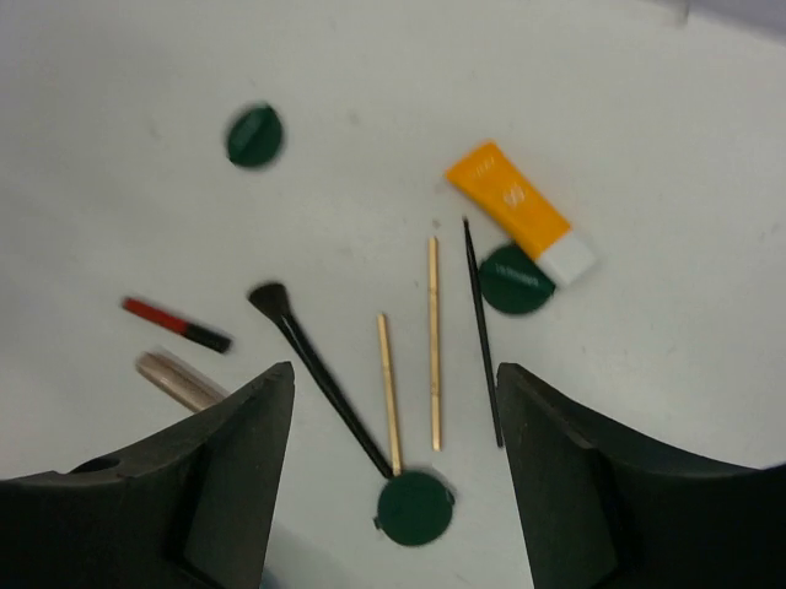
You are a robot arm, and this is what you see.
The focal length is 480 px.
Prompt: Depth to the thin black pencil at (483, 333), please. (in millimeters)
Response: Around 342mm.

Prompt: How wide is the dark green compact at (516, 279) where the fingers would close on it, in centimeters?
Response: It's about 4.9cm across.

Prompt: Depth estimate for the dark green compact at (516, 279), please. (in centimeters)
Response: That's 33.4cm.

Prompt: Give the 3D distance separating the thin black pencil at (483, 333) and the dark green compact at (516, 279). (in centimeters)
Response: My estimate is 4.4cm.

